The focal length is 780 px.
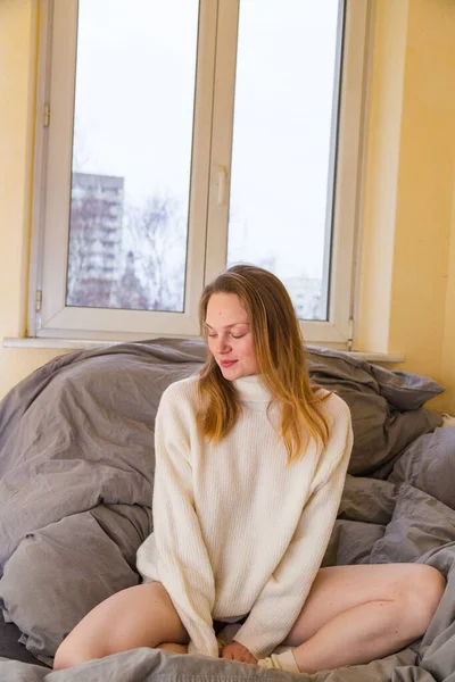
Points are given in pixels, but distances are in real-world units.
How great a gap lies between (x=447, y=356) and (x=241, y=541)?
172cm

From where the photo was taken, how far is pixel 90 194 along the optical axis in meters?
2.73

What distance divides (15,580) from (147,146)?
1723 mm

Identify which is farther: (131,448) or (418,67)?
(418,67)

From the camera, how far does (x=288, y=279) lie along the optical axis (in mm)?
3016

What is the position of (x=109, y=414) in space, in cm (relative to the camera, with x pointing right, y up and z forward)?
(-31, -20, 208)

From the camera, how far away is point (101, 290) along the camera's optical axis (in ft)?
9.04

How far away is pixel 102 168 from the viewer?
8.98 ft

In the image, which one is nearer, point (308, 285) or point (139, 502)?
point (139, 502)

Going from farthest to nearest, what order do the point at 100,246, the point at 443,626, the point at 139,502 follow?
the point at 100,246
the point at 139,502
the point at 443,626

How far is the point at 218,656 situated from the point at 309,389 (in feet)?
1.68

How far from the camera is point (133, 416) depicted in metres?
2.13

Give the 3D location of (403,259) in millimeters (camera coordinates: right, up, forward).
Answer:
(649, 300, 2891)

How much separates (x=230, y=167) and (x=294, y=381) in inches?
61.1

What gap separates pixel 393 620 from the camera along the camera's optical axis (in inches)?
50.7

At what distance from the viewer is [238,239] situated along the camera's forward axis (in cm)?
292

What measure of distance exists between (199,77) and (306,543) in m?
1.92

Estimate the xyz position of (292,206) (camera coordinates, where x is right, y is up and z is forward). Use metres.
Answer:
(0.25, 0.52, 3.00)

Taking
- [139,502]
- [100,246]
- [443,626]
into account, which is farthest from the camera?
[100,246]

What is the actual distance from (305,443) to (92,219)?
1.54 m

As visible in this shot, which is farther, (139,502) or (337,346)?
(337,346)

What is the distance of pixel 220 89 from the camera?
2830 millimetres

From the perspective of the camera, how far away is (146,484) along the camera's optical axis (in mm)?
1881
